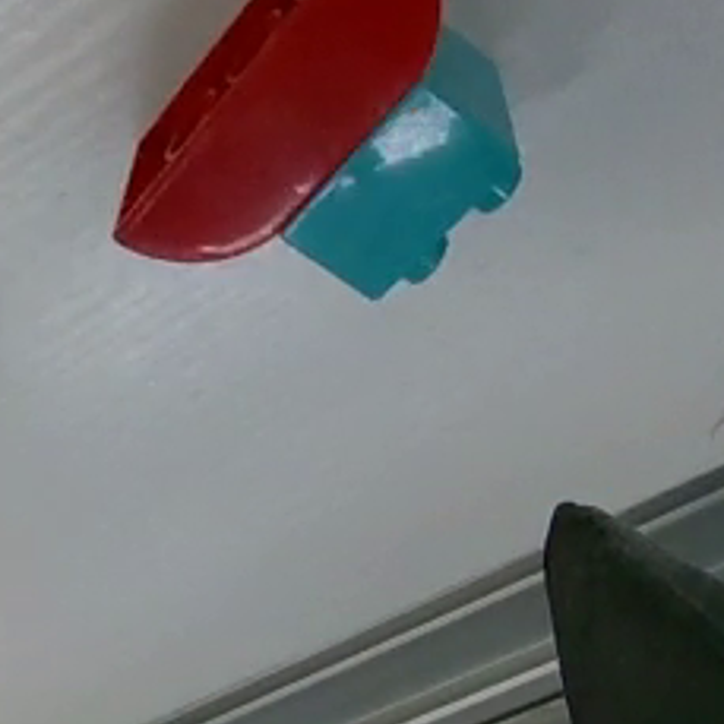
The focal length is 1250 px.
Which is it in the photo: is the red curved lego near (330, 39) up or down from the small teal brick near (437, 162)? Up.
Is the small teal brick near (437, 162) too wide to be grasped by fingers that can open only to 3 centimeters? No.
